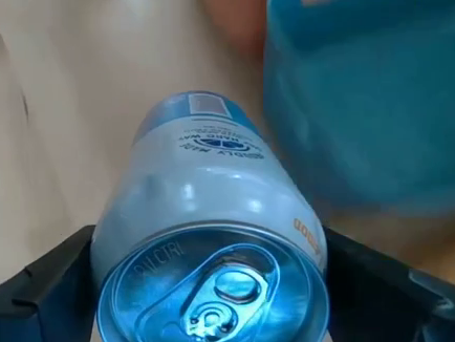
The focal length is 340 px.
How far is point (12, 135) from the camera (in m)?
0.34
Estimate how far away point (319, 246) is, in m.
0.09
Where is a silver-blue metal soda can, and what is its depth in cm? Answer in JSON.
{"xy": [208, 248], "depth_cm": 7.9}
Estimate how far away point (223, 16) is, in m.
0.31
